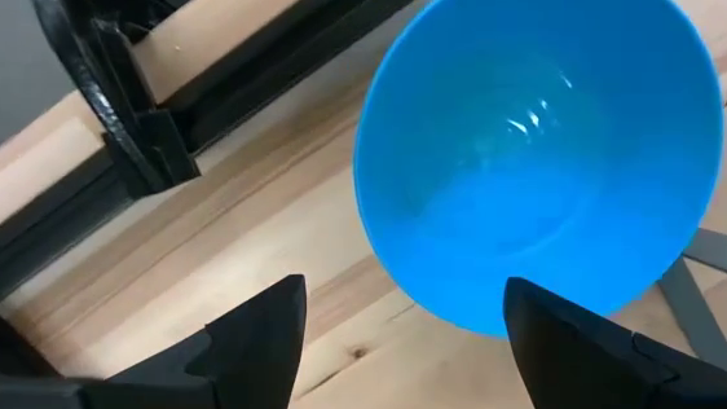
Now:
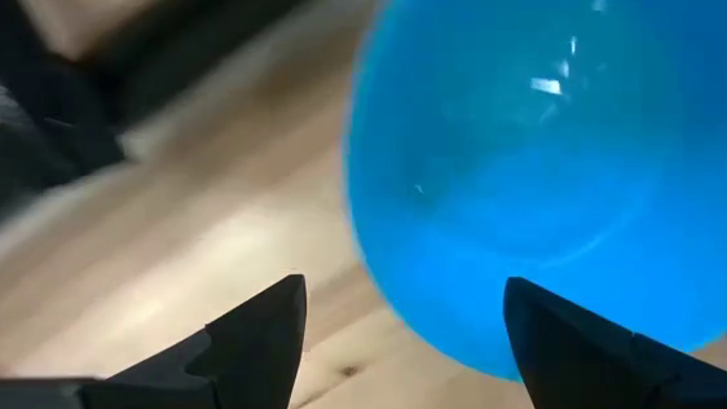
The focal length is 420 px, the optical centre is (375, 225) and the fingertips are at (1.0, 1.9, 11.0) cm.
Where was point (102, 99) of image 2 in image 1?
[182, 133]
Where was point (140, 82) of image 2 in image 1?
[208, 121]
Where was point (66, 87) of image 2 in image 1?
[160, 124]
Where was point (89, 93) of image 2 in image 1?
[175, 129]
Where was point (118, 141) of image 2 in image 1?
[195, 162]
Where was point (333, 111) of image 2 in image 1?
[344, 141]
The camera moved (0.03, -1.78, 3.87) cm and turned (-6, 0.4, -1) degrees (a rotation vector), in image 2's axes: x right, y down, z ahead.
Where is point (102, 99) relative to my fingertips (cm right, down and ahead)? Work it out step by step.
Match in image 1: (182, 133)
Lens distortion: small
Without the rotation = (182, 133) rotated by (6, -0.4, 1) degrees = (175, 82)
Parallax in x = 175 - 102 = 73 px
Pixels from centre = 175 - 375 = -200 px
Depth = (focal length * move right - pixels from centre * move ahead) / parallax = (420 * 0.03 - (-200) * 3.87) / 73 = (12.6 - (-774)) / 73 = 786.6 / 73 = 10.8 cm
Right of the camera = (x - centre x) * depth / focal length = (102 - 375) * 10.8 / 420 = -7.0 cm
Down from the camera = (y - centre y) * depth / focal length = (99 - 225) * 10.8 / 420 = -3.2 cm
Offset = (right, down, depth) - fingertips = (-7.0, -3.2, 10.8) - (1.0, 1.9, 11.0) = (-8.0, -5.1, -0.2) cm
Would the fingertips close on that exact spot? no
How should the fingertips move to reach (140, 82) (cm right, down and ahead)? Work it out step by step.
Match in image 1: (208, 121)
Lens distortion: small
Without the rotation = (208, 121) rotated by (6, -0.4, 1) degrees = (201, 69)
Parallax in x = 201 - 140 = 61 px
Pixels from centre = 201 - 375 = -174 px
Depth = (focal length * move right - pixels from centre * move ahead) / parallax = (420 * 0.03 - (-174) * 3.87) / 61 = (12.6 - (-673.38)) / 61 = 685.98 / 61 = 11.2 cm
Right of the camera = (x - centre x) * depth / focal length = (140 - 375) * 11.2 / 420 = -6.3 cm
Down from the camera = (y - centre y) * depth / focal length = (82 - 225) * 11.2 / 420 = -3.8 cm
Offset = (right, down, depth) - fingertips = (-6.3, -3.8, 11.2) - (1.0, 1.9, 11.0) = (-7.3, -5.7, 0.2) cm
Would the fingertips close on that exact spot? no
